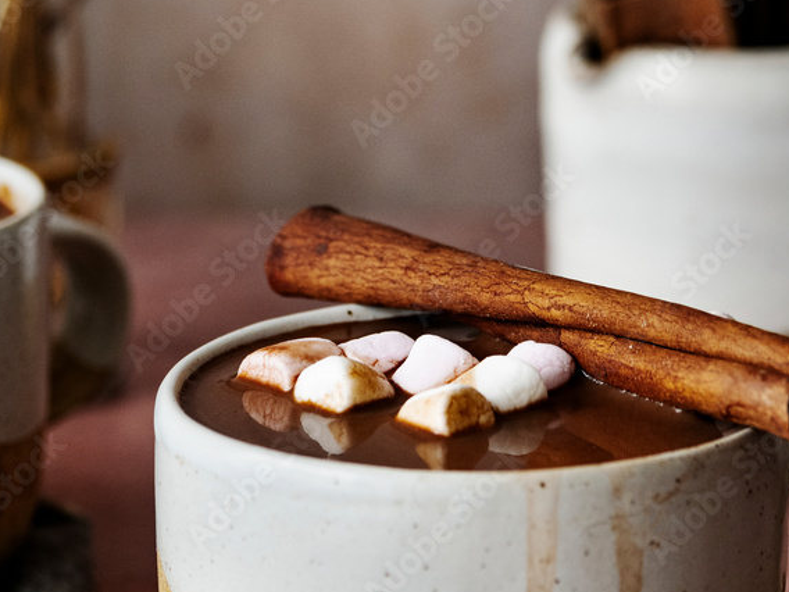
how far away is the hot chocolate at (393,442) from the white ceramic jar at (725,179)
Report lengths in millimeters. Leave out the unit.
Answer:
209
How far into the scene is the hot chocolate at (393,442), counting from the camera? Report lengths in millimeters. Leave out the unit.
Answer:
388
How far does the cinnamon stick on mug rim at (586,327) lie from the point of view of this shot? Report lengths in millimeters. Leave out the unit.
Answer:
414
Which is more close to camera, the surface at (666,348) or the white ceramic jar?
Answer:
surface at (666,348)
